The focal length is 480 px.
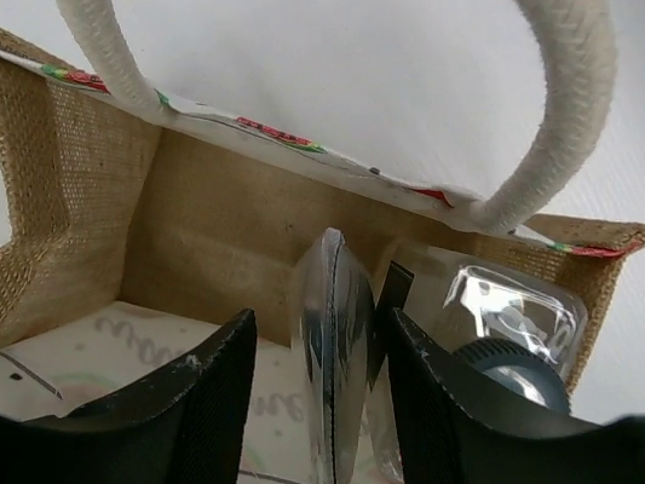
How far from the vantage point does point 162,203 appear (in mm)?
295

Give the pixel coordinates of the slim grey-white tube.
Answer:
(334, 357)

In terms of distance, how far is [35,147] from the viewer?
0.527ft

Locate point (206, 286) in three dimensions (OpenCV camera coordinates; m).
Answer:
(-0.073, 0.028, 0.299)

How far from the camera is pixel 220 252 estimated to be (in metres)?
0.30

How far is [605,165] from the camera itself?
0.964 ft

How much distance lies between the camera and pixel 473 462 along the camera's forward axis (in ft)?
0.20

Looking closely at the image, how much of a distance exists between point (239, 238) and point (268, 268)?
2.6cm

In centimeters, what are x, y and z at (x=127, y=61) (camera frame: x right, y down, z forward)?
(-4.7, -4.4, 11.6)

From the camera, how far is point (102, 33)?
0.332 ft

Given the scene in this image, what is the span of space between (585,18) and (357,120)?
0.24 meters

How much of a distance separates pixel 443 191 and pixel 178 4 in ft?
0.76

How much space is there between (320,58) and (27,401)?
0.23 metres

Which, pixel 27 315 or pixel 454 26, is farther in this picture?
pixel 454 26

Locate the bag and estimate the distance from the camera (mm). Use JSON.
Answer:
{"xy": [78, 188], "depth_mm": 186}

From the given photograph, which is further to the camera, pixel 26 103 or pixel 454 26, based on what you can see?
pixel 454 26

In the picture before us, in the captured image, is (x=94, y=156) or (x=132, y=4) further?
(x=132, y=4)

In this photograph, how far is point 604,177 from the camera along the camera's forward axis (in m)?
0.29

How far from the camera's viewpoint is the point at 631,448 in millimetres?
36
